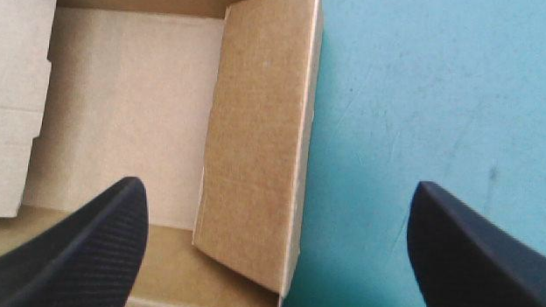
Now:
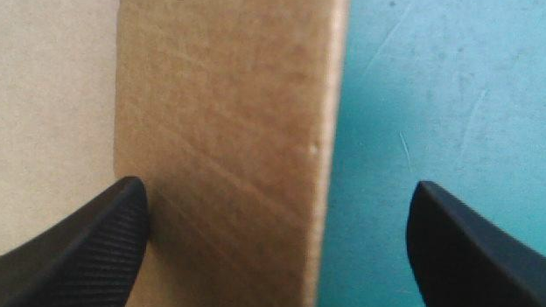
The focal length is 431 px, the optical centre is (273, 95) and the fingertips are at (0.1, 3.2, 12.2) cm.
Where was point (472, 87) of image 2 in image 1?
[392, 130]
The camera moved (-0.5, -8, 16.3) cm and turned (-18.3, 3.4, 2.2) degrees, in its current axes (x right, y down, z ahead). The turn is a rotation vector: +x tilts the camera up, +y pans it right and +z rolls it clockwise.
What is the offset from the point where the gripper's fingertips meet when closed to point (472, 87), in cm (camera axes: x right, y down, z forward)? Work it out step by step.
Same point in image 1: (392, 130)
Lens distortion: small
With the camera's turn undone = (392, 130) rotated by (18.3, -3.4, -2.2) degrees = (366, -13)
Parallax in x = 366 - 472 = -106 px
Pixels from centre = 366 - 273 = 93 px
Depth = (focal length × move right - pixels from centre × move ahead) / parallax = (431 × (-0.5) - 93 × 16.3) / (-106) = (-215.5 - 1515.9) / (-106) = -1731.4 / (-106) = 16.3 cm
Right of the camera = (x - centre x) × depth / focal length = (472 - 273) × 16.3 / 431 = 7.5 cm
Down from the camera = (y - centre y) × depth / focal length = (87 - 95) × 16.3 / 431 = -0.3 cm
Offset = (right, down, depth) - fingertips = (7.5, -0.3, 16.3) - (0.1, 3.2, 12.2) = (7.4, -3.5, 4.1) cm
If I closed now, would that point be between the fingertips? no
